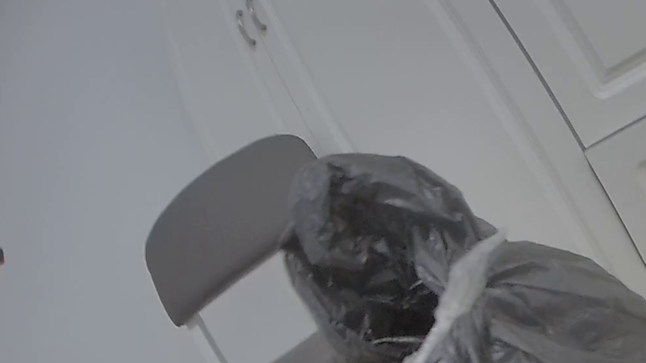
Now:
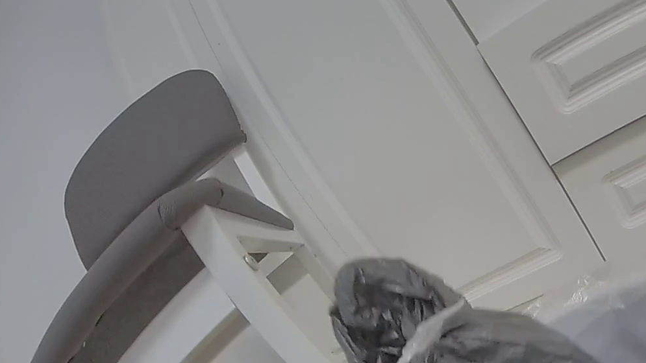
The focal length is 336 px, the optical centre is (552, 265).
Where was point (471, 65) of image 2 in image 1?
[576, 167]
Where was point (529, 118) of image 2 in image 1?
[630, 221]
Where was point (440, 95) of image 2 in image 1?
[545, 192]
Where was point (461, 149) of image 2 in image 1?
[562, 241]
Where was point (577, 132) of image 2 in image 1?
out of view
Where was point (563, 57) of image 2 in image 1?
out of view
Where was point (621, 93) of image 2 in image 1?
out of view
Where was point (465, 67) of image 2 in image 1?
[570, 168]
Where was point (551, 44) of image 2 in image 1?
out of view
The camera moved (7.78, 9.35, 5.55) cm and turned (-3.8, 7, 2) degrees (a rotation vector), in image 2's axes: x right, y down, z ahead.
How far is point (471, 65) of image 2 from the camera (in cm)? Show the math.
Same point in image 1: (576, 167)
Lens distortion: too large to triangulate
Depth by eye ≈ 38.9 cm
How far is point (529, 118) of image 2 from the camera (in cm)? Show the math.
Same point in image 1: (630, 221)
Lens distortion: too large to triangulate
Depth by eye ≈ 40.8 cm
